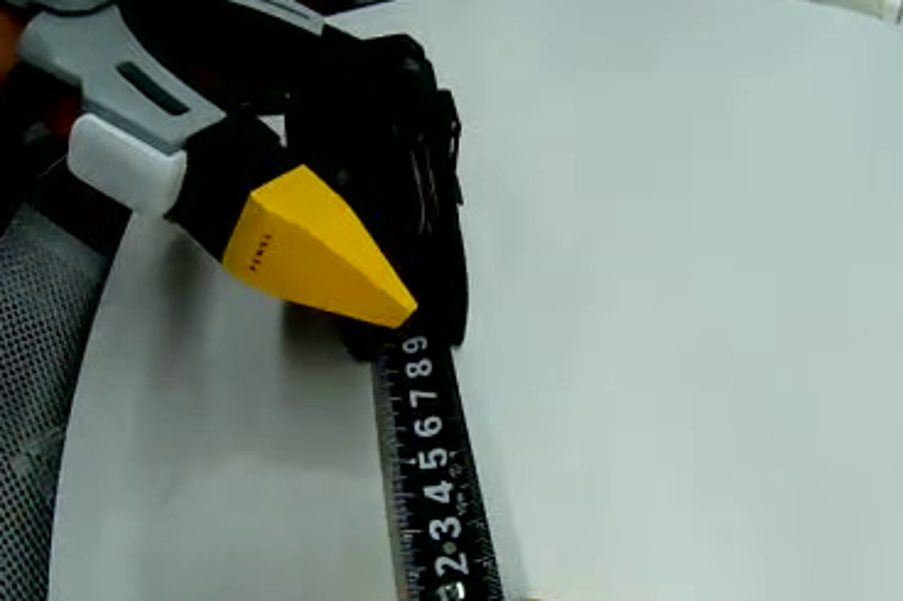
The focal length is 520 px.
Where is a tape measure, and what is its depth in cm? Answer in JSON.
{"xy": [445, 555], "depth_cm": 11.3}
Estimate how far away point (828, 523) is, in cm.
12.8
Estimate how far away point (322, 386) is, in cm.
17.2
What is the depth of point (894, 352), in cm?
15.7
